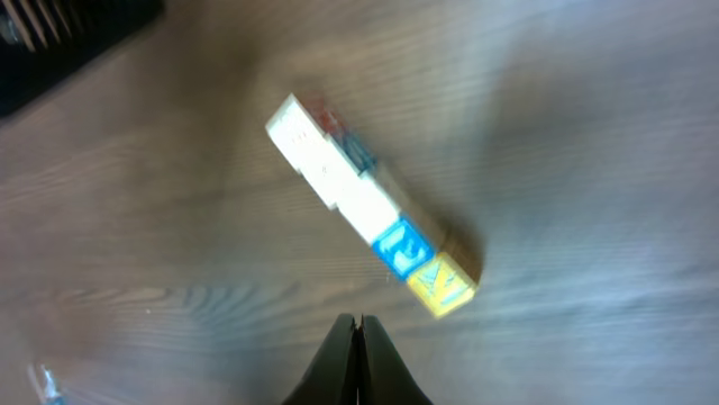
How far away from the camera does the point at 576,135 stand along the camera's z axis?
0.18m

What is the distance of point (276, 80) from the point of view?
0.814ft

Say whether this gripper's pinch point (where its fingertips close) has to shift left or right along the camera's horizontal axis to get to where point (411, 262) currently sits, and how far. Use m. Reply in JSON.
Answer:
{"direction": "right", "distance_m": 0.032}

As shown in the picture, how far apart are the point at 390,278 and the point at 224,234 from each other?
0.514 feet

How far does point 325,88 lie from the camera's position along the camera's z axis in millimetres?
234

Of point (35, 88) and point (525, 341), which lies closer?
point (35, 88)

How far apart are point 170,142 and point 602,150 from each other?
1.034ft

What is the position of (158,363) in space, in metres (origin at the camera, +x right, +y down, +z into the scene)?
(-0.251, 0.208, 0.460)

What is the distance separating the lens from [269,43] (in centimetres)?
24.1

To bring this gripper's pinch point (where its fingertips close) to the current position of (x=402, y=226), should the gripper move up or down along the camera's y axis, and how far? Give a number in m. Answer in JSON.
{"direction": "up", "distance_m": 0.020}

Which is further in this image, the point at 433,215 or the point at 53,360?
the point at 53,360

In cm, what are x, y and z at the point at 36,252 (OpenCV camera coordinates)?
(-45.3, 7.3, 51.1)

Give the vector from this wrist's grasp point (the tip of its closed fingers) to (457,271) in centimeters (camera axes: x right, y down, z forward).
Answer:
(5.7, 0.5, 11.0)

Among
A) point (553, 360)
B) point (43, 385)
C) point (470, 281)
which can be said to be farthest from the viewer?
point (43, 385)

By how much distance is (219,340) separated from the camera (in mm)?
382

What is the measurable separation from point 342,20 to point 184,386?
18.08 inches

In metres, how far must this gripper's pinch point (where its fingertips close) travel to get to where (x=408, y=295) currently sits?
0.17

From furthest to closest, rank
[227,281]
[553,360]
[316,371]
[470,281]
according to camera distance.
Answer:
1. [227,281]
2. [553,360]
3. [470,281]
4. [316,371]

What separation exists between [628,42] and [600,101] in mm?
27

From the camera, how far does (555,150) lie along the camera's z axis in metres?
0.19

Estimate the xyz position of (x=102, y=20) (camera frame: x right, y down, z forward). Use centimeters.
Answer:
(-10.4, -7.4, 14.8)

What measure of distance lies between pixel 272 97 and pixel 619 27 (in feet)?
0.65

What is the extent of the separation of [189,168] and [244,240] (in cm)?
7.9

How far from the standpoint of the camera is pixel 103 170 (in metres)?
0.37

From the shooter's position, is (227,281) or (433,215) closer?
(433,215)

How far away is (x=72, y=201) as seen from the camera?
0.42m

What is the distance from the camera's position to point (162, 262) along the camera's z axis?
0.38 meters
